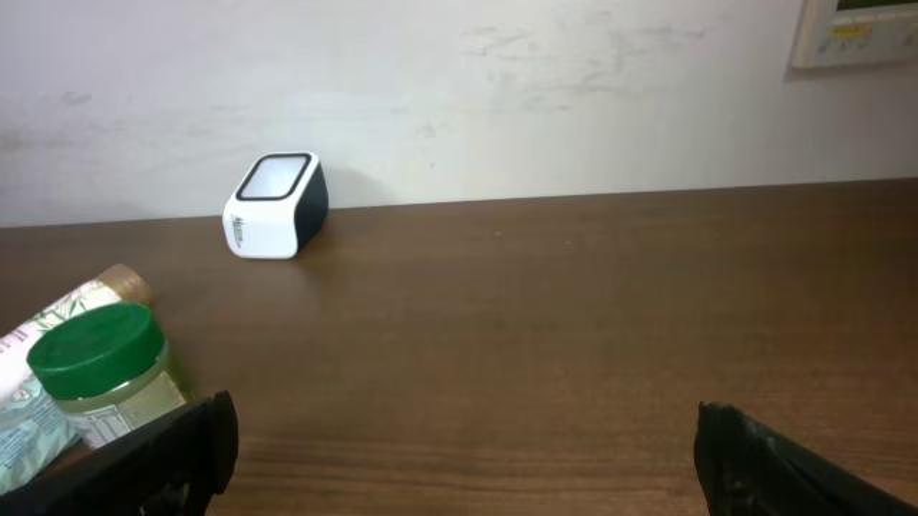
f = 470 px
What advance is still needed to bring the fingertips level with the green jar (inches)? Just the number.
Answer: 5.7
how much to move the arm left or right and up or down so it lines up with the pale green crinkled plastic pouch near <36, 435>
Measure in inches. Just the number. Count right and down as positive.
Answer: [-10.3, +5.9]
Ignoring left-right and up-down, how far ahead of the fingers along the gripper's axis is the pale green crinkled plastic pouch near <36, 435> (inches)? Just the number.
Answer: 5.5
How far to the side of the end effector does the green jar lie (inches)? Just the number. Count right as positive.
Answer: -8.0
